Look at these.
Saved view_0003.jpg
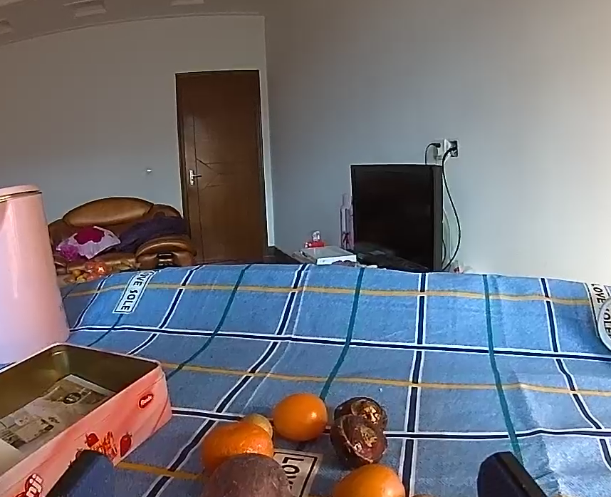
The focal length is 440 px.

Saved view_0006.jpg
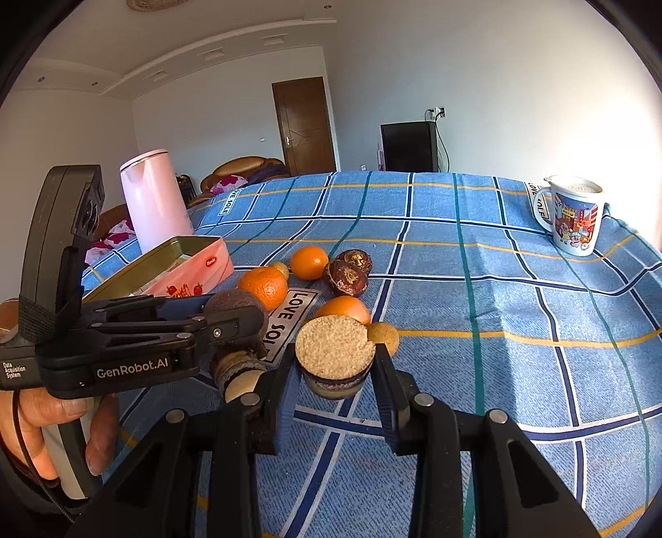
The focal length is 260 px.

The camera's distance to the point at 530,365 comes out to 5 inches.
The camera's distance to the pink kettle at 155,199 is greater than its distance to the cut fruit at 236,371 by 11 inches.
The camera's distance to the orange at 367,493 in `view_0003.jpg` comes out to 8 inches.
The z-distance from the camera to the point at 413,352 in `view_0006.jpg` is 6 inches.
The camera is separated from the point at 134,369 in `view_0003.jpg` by 14 inches.
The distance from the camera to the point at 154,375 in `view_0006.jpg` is 3 inches.
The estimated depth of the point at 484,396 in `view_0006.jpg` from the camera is 5 inches.
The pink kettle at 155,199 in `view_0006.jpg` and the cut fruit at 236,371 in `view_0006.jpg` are 18 inches apart.
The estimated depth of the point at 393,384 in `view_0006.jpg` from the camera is 3 inches.
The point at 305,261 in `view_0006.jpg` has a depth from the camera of 10 inches.
